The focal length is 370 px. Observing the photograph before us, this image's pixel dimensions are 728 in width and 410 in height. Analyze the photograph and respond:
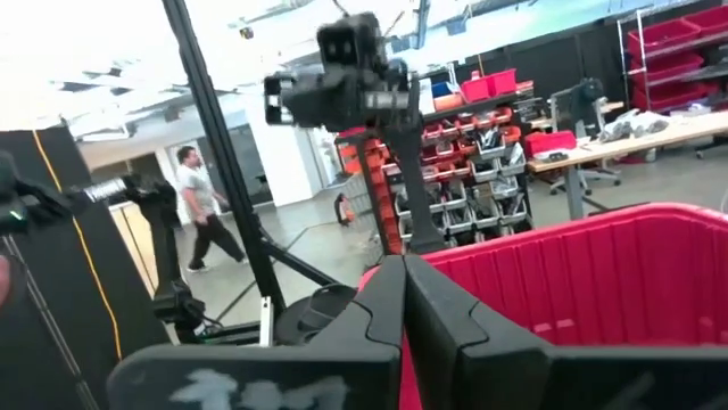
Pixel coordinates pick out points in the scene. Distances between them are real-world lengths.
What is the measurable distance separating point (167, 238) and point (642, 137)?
242.9 cm

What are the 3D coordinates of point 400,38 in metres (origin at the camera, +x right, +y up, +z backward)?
(0.460, 2.152, -4.677)

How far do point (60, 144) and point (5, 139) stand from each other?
1.039ft

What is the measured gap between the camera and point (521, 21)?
14.431 feet

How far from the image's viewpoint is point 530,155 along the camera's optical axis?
2.218 m

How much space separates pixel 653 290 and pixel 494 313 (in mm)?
551

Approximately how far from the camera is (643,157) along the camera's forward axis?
13.313 ft

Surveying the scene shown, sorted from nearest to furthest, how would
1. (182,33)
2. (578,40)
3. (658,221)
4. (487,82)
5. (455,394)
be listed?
1. (455,394)
2. (658,221)
3. (182,33)
4. (487,82)
5. (578,40)

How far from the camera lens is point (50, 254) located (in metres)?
1.966

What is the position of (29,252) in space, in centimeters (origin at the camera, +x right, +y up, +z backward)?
(-173.9, -23.7, -187.7)

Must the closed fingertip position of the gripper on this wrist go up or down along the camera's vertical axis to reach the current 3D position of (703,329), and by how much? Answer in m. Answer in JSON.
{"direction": "down", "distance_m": 0.137}

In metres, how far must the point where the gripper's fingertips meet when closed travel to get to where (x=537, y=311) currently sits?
0.479

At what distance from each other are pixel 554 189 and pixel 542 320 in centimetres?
374.3

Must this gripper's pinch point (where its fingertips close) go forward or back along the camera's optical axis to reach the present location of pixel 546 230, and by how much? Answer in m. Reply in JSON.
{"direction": "forward", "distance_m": 0.386}

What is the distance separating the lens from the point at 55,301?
194.5 centimetres

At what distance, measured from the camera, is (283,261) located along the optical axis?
2.537 ft

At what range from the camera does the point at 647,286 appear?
18.85 inches

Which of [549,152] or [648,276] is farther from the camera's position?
[549,152]

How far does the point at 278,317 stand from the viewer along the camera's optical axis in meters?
0.797

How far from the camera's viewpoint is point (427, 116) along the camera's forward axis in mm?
2156

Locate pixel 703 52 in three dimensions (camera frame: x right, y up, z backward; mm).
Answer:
(3404, 1542, -3656)

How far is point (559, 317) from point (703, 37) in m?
4.790

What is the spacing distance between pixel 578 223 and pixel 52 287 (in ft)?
8.134

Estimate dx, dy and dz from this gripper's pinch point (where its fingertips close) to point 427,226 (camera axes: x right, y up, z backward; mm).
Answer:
(117, -22, -644)

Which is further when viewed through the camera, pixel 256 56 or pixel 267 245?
pixel 256 56

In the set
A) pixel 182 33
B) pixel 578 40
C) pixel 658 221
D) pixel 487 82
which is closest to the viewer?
pixel 658 221
